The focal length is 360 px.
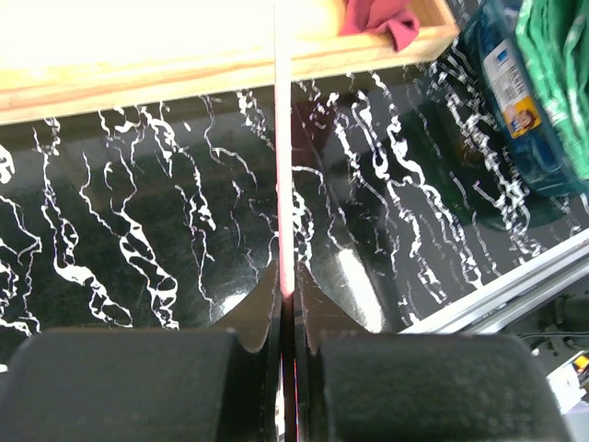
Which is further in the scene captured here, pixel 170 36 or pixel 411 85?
pixel 411 85

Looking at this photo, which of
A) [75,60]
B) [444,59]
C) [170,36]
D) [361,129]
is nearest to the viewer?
[75,60]

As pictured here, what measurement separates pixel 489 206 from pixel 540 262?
0.104 metres

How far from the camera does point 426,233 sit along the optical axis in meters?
0.437

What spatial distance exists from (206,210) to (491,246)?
1.185ft

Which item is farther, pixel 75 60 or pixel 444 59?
pixel 444 59

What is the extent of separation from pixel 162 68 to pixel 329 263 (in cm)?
25.5

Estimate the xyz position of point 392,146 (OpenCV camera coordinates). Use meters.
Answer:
(0.123, -0.099, 0.457)

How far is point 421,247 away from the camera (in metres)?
0.430

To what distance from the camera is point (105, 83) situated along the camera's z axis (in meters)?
0.327

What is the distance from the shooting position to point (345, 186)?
420 mm

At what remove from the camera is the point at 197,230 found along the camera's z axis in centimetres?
35.6

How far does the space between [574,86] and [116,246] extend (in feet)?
1.727

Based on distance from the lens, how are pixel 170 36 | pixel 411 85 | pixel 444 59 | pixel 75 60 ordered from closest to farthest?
1. pixel 75 60
2. pixel 170 36
3. pixel 411 85
4. pixel 444 59

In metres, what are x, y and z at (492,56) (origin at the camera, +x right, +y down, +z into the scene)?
(0.274, -0.233, 0.494)

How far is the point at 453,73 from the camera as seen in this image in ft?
1.732

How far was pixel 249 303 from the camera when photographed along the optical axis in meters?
0.103

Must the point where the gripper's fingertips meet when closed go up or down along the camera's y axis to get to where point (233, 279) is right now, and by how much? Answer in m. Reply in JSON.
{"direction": "down", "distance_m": 0.035}

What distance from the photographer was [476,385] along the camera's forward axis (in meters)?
0.031

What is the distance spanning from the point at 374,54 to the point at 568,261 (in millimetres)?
392

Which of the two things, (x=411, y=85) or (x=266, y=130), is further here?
(x=411, y=85)

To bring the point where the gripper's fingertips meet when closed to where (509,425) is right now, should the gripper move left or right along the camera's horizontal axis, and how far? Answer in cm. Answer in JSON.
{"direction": "right", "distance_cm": 1.9}

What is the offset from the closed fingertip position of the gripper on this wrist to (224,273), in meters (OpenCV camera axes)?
(-0.069, 0.028, 0.203)

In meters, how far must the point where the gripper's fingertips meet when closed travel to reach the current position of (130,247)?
0.239

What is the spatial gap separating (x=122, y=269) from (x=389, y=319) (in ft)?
0.907

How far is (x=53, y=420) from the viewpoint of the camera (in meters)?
0.029

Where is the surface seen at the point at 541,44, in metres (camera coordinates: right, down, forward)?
(0.295, -0.216, 0.427)
